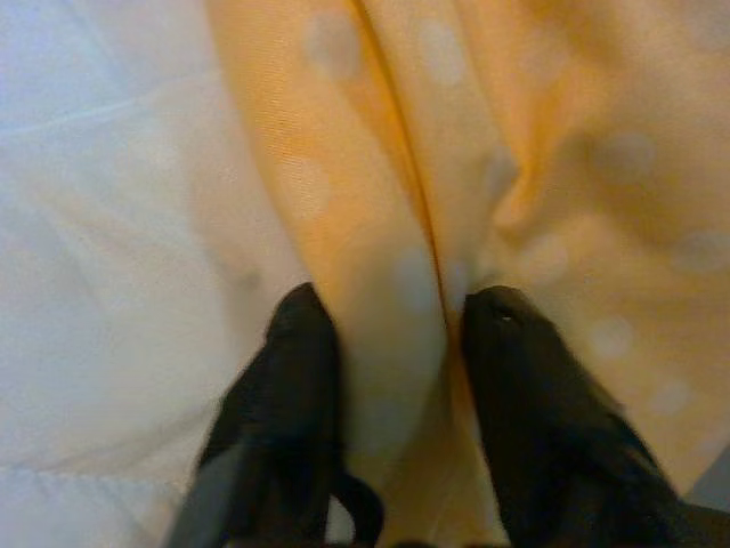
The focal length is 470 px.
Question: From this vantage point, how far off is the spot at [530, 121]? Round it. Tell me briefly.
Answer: The camera is separated from the spot at [530, 121] by 9 centimeters.

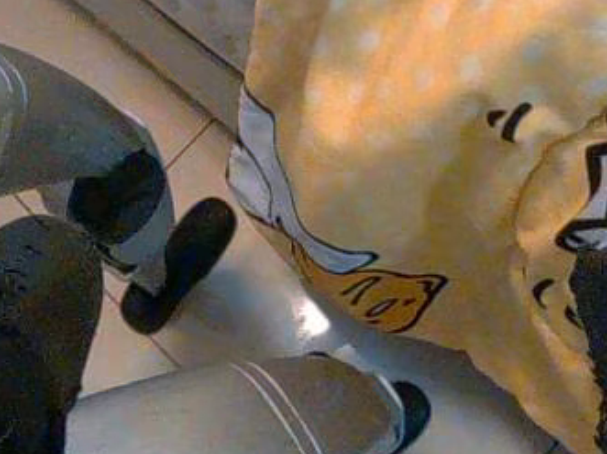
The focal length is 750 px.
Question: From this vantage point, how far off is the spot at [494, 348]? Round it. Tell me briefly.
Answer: The camera is separated from the spot at [494, 348] by 54 centimeters.

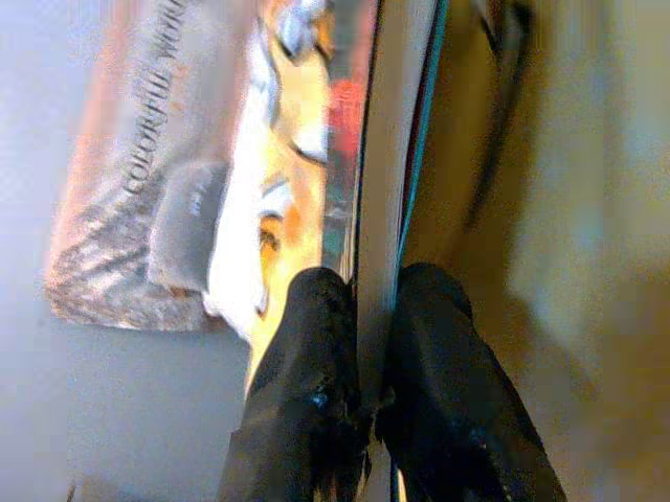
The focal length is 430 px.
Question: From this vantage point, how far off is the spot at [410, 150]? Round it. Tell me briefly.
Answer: The camera is separated from the spot at [410, 150] by 8 centimeters.

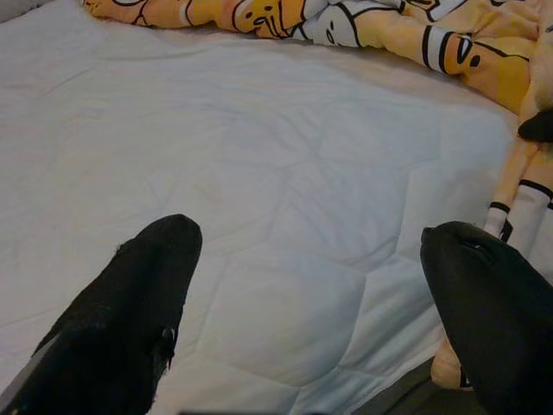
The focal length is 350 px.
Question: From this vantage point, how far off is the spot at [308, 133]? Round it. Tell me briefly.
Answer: The camera is separated from the spot at [308, 133] by 40 centimeters.

